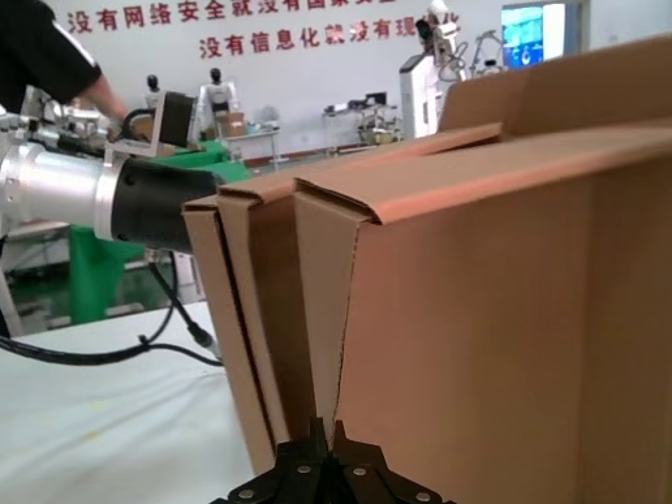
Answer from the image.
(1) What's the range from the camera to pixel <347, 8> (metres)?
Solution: 4.85 m
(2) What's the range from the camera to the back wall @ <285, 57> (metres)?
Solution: 4.88 m
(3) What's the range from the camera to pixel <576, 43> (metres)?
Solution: 5.28 m
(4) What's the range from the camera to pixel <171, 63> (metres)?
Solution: 4.72 m
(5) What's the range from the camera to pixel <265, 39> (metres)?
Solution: 4.80 m
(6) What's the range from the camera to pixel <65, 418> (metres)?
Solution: 0.54 m
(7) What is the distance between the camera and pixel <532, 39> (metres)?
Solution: 5.21 m
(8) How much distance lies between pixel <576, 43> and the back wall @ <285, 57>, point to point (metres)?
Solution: 2.96 m
